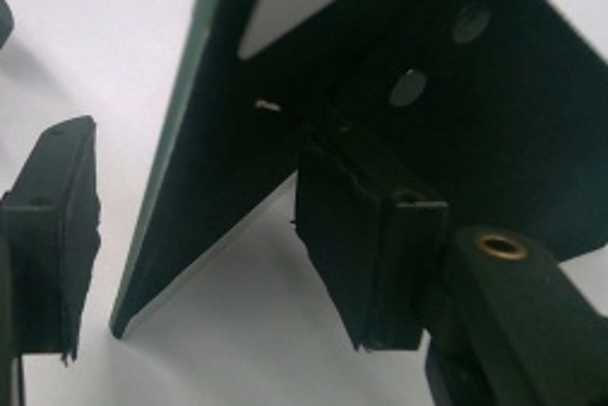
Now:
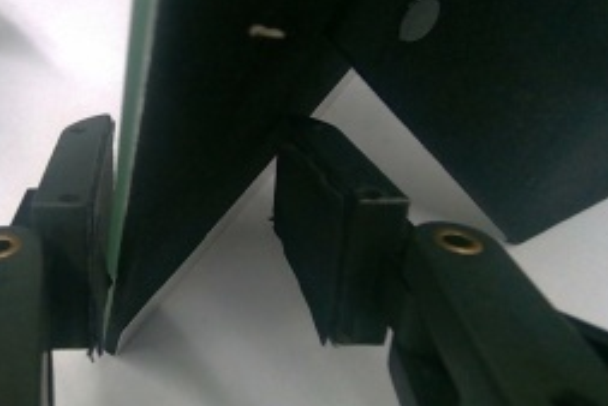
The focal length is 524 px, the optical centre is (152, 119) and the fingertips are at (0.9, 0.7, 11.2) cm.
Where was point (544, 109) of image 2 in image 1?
[522, 170]
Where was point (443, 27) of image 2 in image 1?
[429, 96]
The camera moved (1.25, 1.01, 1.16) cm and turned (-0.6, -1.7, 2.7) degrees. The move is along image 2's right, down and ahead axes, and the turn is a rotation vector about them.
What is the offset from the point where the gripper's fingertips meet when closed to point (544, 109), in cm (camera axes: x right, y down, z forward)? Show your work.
In image 1: (522, 170)
Lens distortion: small
With the camera's turn undone = (522, 170) rotated by (0.6, 1.7, -2.7) degrees = (547, 147)
Shift in y = 147 - 109 = 38 px
Pixels from centre = 147 - 119 = 28 px
Depth = (focal length * move down - pixels from centre * move ahead) / shift = (524 * 1.01 - 28 * 1.16) / 38 = (529.24 - 32.48) / 38 = 496.76 / 38 = 13.1 cm
Right of the camera = (x - centre x) * depth / focal length = (544 - 152) * 13.1 / 524 = 9.8 cm
Down from the camera = (y - centre y) * depth / focal length = (109 - 119) * 13.1 / 524 = -0.2 cm
Offset = (right, down, depth) - fingertips = (9.8, -0.2, 13.1) - (0.9, 0.7, 11.2) = (8.9, -0.9, 1.9) cm
Is that point where the fingertips would close? no
